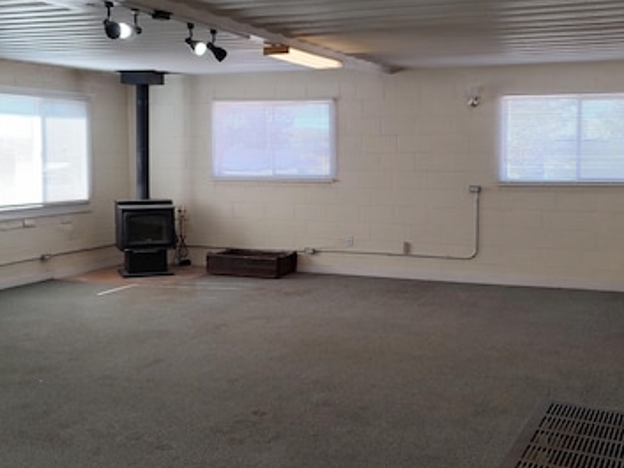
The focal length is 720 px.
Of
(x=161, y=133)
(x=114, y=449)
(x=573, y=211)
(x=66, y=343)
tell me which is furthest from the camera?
(x=161, y=133)

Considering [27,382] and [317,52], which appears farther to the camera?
[317,52]

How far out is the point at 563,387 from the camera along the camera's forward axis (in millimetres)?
4365

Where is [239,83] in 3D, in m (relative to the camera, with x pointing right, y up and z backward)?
(-0.88, 1.83, -8.75)

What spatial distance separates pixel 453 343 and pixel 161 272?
4.13 m

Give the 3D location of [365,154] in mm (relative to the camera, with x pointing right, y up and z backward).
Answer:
(610, 915, -8245)

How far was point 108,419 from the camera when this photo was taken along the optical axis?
12.8ft

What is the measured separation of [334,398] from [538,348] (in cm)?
182

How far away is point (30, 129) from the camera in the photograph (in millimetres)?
7816

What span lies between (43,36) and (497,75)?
4514 millimetres

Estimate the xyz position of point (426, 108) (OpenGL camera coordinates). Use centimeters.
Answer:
(128, 139, -793)

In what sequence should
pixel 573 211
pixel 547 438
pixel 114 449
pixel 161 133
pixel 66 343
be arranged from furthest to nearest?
1. pixel 161 133
2. pixel 573 211
3. pixel 66 343
4. pixel 114 449
5. pixel 547 438

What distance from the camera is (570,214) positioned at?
293 inches

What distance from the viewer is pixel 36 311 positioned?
21.4ft

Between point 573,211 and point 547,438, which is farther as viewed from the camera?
point 573,211

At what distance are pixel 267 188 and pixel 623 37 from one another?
174 inches

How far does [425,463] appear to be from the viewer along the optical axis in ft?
10.9

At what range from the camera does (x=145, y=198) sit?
8.73 m

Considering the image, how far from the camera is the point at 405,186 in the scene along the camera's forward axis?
8.12 meters

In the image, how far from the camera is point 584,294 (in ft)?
23.6

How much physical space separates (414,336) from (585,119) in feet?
10.8

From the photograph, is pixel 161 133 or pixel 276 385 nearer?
pixel 276 385

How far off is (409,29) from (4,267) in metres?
4.92
